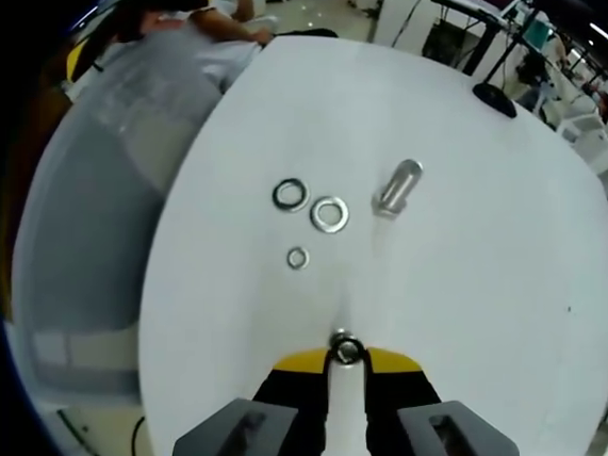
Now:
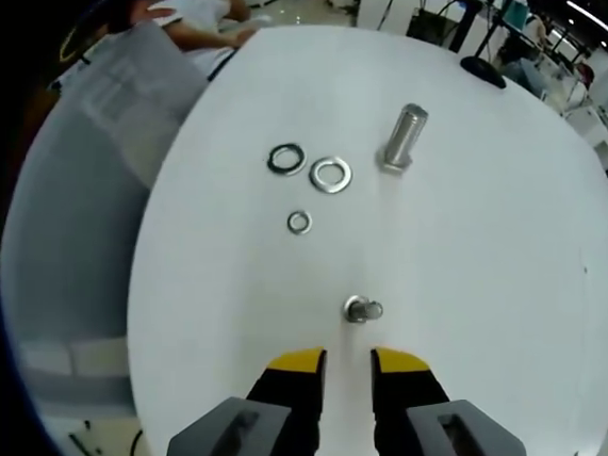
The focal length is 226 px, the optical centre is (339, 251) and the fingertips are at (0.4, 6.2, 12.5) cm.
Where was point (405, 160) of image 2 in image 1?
[399, 205]
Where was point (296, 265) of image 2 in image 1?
[293, 295]
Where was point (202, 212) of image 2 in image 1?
[212, 237]
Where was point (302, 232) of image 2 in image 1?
[299, 267]
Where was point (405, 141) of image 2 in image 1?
[400, 191]
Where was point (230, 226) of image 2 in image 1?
[236, 254]
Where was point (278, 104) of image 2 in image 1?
[285, 133]
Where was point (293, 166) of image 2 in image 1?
[296, 203]
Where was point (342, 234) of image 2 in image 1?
[334, 272]
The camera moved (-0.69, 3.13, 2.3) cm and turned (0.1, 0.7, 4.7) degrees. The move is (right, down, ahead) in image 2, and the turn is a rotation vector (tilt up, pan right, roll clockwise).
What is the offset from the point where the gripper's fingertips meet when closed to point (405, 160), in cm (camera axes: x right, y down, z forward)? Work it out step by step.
Match in image 1: (399, 205)
Lens distortion: too large to triangulate
Depth ≈ 17.3 cm
Right of the camera ≈ 5.5 cm
Down from the camera ≈ -7.6 cm
Offset = (right, down, depth) − fingertips = (5.5, -7.6, 17.3) − (0.4, 6.2, 12.5) = (5.1, -13.8, 4.8) cm
Between the fingers? no
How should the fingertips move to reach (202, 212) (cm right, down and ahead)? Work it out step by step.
Match in image 1: (212, 237)
Lens distortion: too large to triangulate
Depth ≈ 16.5 cm
Right of the camera ≈ -11.6 cm
Down from the camera ≈ -3.3 cm
Offset = (right, down, depth) − fingertips = (-11.6, -3.3, 16.5) − (0.4, 6.2, 12.5) = (-12.0, -9.5, 4.0) cm
Between the fingers? no
